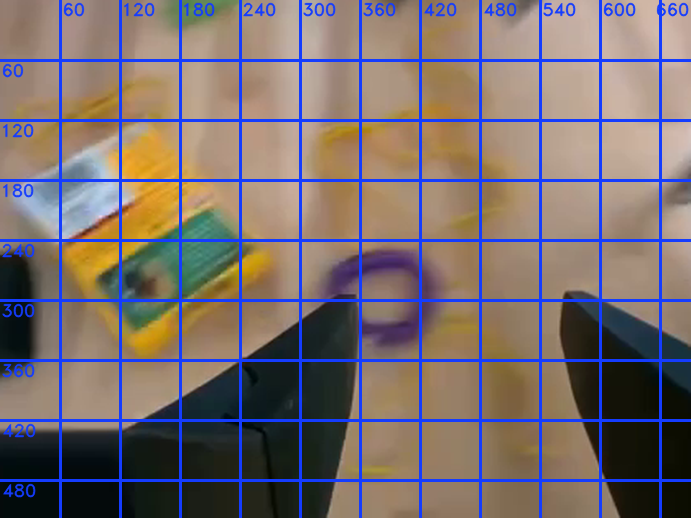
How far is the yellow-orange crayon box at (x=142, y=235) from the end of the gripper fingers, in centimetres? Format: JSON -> {"result_cm": 19.4}
